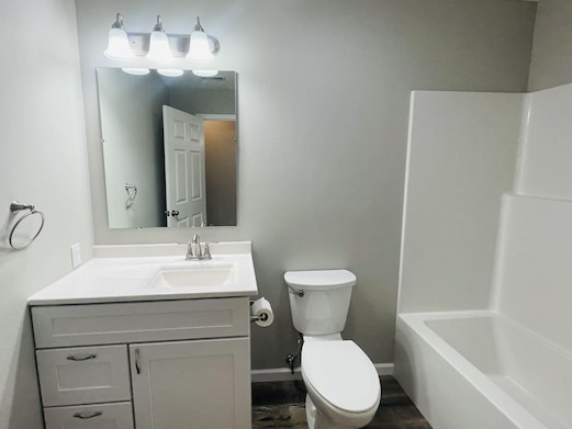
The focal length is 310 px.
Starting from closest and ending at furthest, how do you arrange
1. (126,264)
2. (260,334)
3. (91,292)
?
1. (91,292)
2. (126,264)
3. (260,334)

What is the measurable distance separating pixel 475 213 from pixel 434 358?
2.94 ft

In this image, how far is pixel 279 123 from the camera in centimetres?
173

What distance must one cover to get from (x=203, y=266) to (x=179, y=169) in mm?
565

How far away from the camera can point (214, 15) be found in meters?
1.58

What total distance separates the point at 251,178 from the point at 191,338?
897 mm

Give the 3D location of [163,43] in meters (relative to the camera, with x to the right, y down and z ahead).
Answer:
(-0.60, -0.84, 1.42)

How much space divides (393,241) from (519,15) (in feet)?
4.89

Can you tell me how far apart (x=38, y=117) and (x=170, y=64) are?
2.31 feet

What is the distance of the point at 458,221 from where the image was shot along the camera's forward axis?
1958 millimetres

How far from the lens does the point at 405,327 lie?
193 cm

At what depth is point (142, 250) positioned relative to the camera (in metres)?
1.72

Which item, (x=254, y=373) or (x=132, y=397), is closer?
(x=132, y=397)

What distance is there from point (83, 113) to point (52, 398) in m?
1.37

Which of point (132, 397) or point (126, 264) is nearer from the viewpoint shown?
point (132, 397)

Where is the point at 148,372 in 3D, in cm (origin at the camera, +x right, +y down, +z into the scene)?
(-59, 68, 129)

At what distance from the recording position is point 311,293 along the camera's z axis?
1.74 meters

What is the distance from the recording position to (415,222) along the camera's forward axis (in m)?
1.93

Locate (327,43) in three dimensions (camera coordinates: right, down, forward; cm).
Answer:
(23, -96, 170)

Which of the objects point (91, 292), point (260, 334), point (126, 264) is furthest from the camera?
point (260, 334)

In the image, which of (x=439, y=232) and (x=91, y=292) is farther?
(x=439, y=232)

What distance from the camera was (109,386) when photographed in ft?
4.17

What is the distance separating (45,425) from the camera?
1254 mm
